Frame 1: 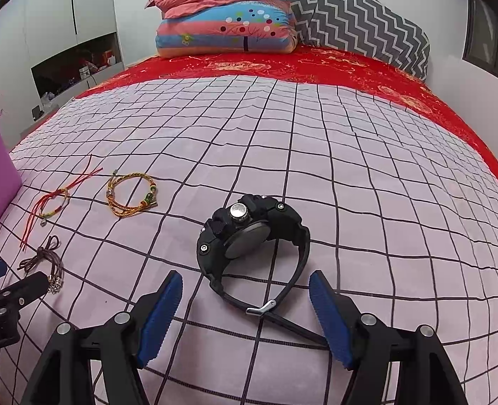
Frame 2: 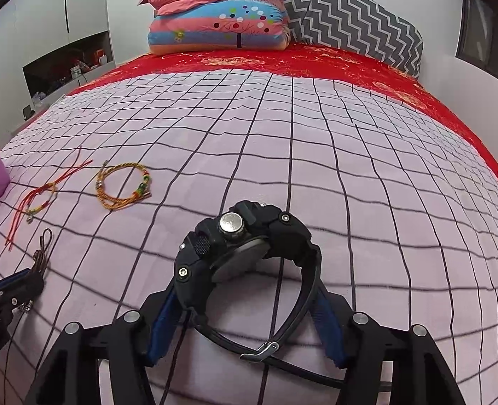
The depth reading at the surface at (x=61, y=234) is 13.4 centimeters.
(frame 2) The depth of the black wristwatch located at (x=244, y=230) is 9.6 centimeters.
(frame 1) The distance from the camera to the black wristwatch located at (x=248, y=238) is 12.4 centimeters.
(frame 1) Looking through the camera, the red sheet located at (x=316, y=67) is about 64.4 centimeters away.
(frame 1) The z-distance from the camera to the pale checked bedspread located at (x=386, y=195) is 19.3 centimeters.
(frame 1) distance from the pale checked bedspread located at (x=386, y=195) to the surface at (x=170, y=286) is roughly 21.2 centimeters
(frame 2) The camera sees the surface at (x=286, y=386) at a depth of 7.6 centimeters.
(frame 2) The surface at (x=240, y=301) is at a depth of 11.0 centimeters.
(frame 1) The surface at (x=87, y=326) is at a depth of 10.4 centimeters.
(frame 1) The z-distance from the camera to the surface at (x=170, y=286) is 9.5 centimeters.
